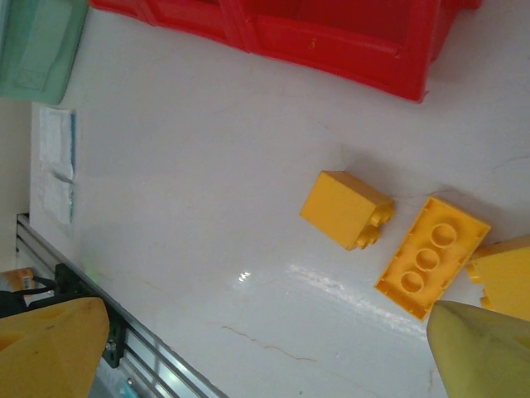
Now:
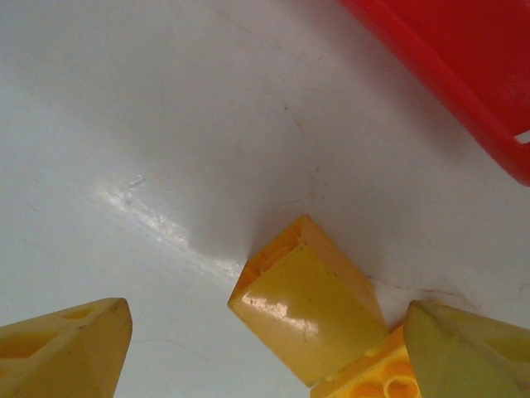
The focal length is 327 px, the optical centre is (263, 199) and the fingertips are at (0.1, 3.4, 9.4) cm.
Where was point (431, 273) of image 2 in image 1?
[426, 182]
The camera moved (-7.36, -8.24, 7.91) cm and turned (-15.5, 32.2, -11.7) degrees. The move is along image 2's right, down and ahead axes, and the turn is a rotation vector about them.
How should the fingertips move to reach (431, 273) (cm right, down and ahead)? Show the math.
In image 1: (426, 182)
Lens distortion: small
With the camera's turn undone = (426, 182) rotated by (15.5, -32.2, 11.7) degrees = (242, 108)
Parallax in x = 242 - 431 = -189 px
Pixels from centre = 242 - 263 = -21 px
Depth = (focal length * move right - pixels from centre * move ahead) / parallax = (327 * (-7.36) - (-21) * 7.91) / (-189) = (-2406.72 - (-166.11)) / (-189) = -2240.61 / (-189) = 11.9 cm
Right of the camera = (x - centre x) * depth / focal length = (431 - 263) * 11.9 / 327 = 6.1 cm
Down from the camera = (y - centre y) * depth / focal length = (273 - 199) * 11.9 / 327 = 2.7 cm
From the fingertips = (right, down, depth) - fingertips = (6.1, 2.7, 11.9) - (0.1, 3.4, 9.4) = (6.0, -0.7, 2.5) cm
Between the fingers? no
